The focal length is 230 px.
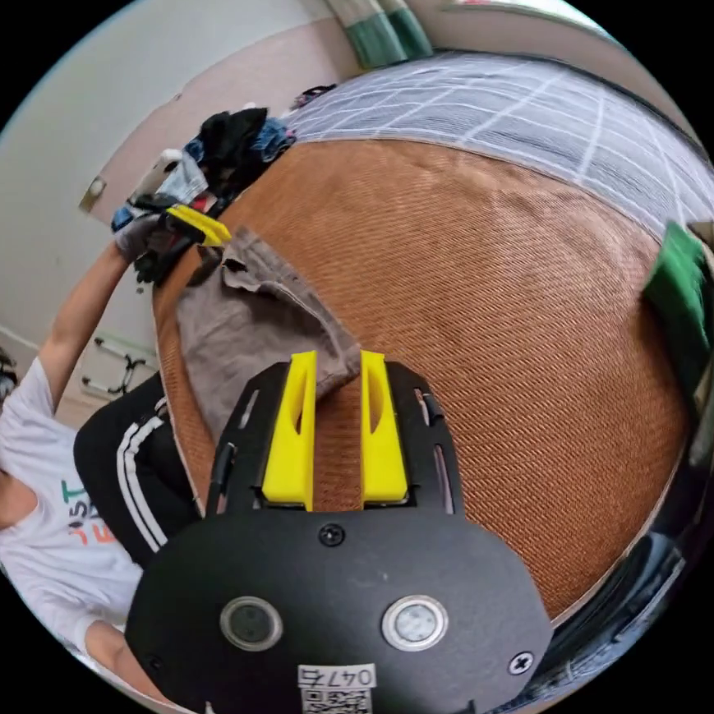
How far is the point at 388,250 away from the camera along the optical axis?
303mm

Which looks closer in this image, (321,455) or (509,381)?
(509,381)

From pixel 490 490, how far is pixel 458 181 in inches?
17.21

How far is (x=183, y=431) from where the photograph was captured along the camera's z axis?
0.374 meters

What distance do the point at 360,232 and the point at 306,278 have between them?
0.370 ft

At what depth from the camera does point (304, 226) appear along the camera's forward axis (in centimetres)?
39.5

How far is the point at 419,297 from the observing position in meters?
0.269

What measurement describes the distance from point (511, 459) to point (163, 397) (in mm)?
693

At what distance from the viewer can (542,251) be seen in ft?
0.713

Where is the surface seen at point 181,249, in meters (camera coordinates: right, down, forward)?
(-0.628, -0.393, 0.631)

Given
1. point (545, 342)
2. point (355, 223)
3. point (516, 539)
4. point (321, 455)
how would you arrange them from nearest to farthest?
1. point (516, 539)
2. point (545, 342)
3. point (321, 455)
4. point (355, 223)

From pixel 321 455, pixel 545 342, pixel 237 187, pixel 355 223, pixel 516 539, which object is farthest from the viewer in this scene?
pixel 237 187

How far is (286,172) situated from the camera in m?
0.526

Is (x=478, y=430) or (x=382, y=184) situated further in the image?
(x=382, y=184)

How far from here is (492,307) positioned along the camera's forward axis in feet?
0.756

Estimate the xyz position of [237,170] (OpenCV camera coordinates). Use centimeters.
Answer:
(-40.4, -65.0, 57.9)

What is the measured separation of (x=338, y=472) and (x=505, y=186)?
0.475 meters

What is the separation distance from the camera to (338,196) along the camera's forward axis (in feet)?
1.278

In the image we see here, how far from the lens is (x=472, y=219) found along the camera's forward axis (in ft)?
0.884

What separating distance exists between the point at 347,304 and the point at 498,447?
24.2 centimetres

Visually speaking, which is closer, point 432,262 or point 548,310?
point 548,310

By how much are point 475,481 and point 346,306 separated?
25.3cm

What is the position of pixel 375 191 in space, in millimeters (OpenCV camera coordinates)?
(35, -301, 357)
